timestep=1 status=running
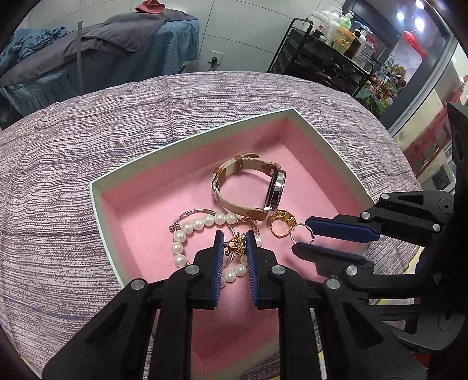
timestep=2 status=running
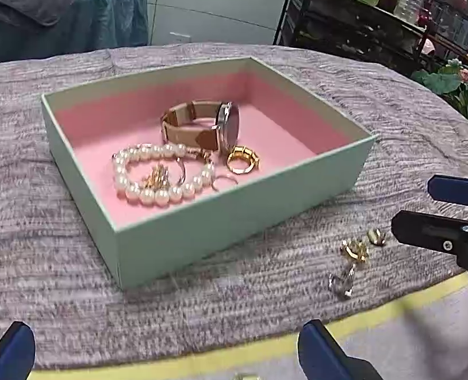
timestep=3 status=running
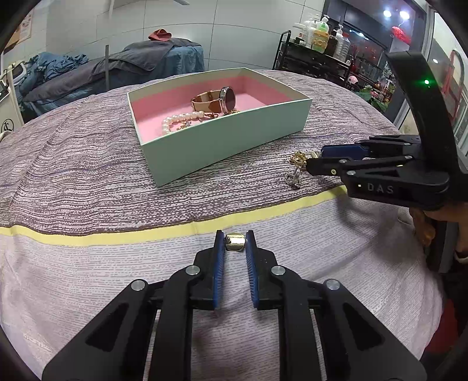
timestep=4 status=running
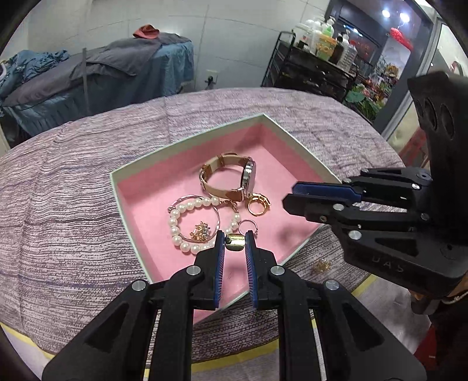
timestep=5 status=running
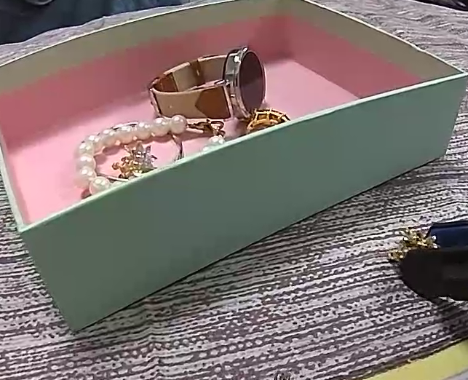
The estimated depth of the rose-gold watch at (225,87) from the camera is 8.6 in.
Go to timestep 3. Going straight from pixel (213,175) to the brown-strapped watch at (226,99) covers 4.7 in.
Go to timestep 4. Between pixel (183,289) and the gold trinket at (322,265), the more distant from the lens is the gold trinket at (322,265).
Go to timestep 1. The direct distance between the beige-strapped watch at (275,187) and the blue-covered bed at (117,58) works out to 27.0 in.
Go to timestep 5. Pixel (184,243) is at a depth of 5.9 in.
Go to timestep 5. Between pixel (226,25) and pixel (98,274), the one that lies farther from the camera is pixel (226,25).
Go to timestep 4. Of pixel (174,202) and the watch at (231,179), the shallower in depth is pixel (174,202).
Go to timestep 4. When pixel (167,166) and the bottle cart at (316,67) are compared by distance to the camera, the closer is pixel (167,166).
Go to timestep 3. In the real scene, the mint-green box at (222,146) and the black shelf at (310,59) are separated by 33.2 in, point to point.
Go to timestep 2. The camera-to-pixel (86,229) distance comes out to 7.9 in.
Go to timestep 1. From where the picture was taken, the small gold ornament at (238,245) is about 5.5 in away.
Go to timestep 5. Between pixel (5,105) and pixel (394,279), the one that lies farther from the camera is pixel (5,105).
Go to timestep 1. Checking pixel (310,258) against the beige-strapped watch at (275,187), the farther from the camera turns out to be the beige-strapped watch at (275,187).
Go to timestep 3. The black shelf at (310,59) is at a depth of 25.2 in.
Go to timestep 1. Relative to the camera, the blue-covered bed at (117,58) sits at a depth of 15.9 in.
